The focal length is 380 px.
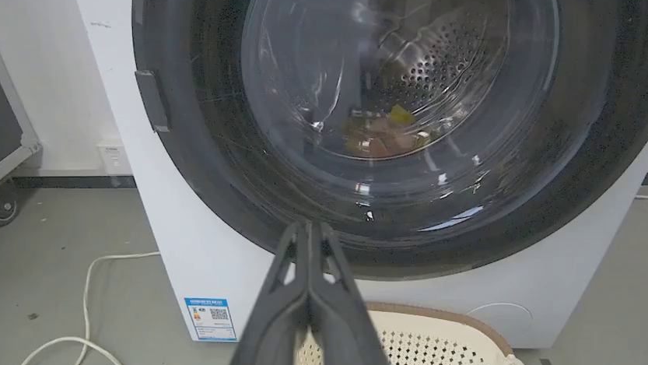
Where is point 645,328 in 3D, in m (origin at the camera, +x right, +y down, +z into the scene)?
(0.596, 0.269, 0.677)

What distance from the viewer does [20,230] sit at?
1003 mm

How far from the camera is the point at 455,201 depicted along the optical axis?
0.44 meters

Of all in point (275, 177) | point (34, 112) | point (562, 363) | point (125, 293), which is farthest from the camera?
point (34, 112)

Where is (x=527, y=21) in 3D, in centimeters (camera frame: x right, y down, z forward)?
(19.5, -15.4, 37.5)

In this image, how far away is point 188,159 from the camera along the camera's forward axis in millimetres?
418

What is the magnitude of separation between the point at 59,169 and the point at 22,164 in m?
0.12

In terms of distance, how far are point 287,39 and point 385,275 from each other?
302 mm

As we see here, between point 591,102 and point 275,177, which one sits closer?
point 591,102

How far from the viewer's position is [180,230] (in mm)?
511

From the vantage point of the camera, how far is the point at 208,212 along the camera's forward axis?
19.39 inches

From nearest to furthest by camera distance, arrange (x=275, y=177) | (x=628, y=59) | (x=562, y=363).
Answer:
(x=628, y=59) < (x=275, y=177) < (x=562, y=363)

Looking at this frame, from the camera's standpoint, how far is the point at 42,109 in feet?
3.41

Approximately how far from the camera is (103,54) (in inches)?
15.40

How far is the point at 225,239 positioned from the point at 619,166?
1.513 feet

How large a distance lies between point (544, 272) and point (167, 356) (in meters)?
0.63

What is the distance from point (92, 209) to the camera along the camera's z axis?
1070 mm

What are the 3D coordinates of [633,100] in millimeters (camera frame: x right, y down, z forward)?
(284, -75, 352)

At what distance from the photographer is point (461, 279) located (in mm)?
535

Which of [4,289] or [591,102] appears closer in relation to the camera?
[591,102]

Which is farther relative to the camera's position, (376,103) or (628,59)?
(376,103)

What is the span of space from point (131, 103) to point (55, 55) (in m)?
0.76

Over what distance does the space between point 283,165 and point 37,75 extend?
3.042 feet
